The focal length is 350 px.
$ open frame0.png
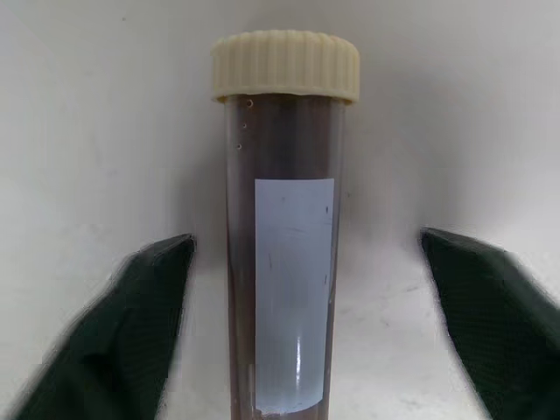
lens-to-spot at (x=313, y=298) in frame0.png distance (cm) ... 8.1
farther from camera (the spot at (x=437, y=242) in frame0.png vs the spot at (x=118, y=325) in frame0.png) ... spot at (x=437, y=242) in frame0.png
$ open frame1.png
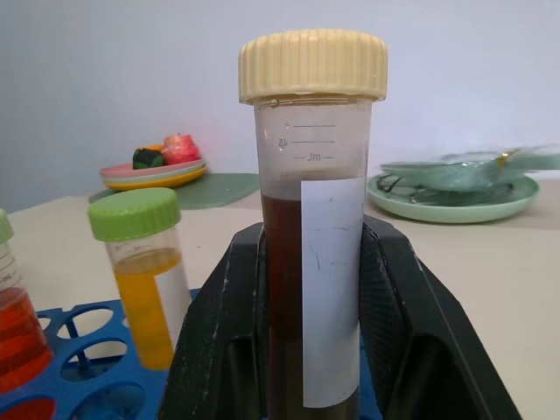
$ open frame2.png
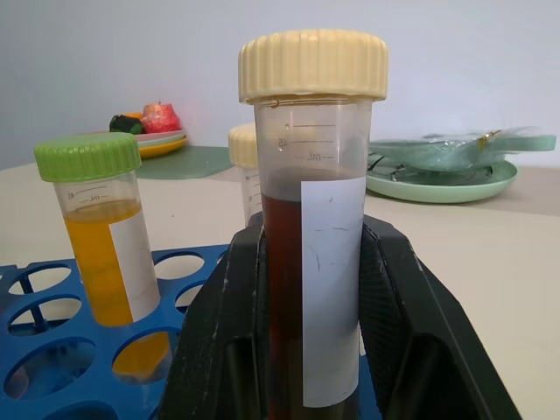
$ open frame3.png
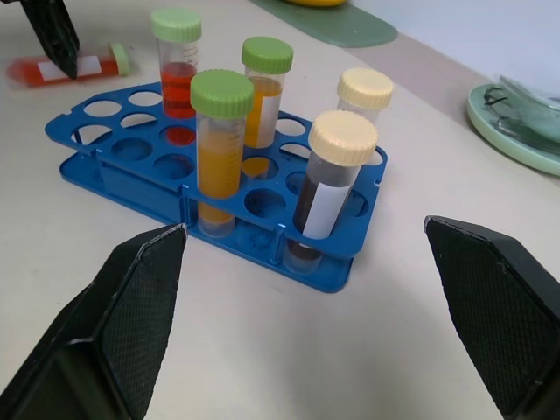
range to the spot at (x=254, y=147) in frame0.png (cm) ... 7.4
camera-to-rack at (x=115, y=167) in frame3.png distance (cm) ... 24.3
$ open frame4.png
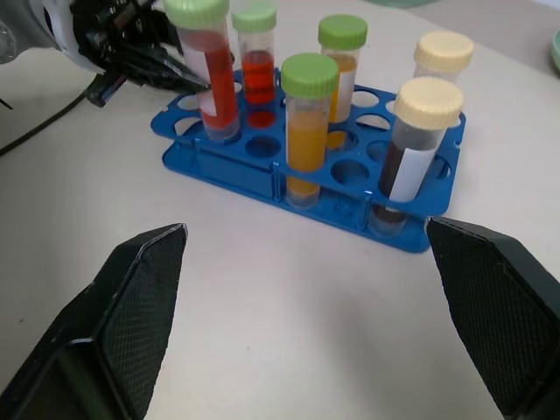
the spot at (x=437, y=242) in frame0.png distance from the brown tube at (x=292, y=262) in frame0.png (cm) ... 3.7
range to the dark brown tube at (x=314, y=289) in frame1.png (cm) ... 7.7
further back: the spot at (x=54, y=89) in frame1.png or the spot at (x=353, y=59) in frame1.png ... spot at (x=54, y=89) in frame1.png
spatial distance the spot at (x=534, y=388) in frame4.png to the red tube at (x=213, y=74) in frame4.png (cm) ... 23.3
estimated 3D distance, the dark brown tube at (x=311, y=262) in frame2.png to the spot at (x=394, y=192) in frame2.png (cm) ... 31.7
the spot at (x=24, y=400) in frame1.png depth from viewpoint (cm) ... 13.2
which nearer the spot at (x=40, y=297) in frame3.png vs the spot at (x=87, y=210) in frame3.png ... spot at (x=40, y=297) in frame3.png
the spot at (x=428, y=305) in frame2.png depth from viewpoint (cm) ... 6.1
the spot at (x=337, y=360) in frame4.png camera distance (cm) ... 20.5
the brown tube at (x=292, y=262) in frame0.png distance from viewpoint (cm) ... 7.7
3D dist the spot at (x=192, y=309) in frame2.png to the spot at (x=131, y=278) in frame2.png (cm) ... 8.2
